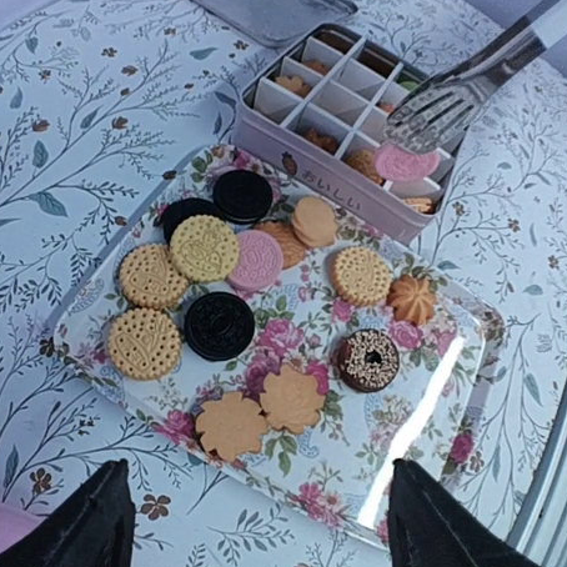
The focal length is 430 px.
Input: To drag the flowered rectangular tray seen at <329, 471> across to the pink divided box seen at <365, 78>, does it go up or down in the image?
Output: up
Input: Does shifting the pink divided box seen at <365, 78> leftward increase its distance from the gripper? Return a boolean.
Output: false
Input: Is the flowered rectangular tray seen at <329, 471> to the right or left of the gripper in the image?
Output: right
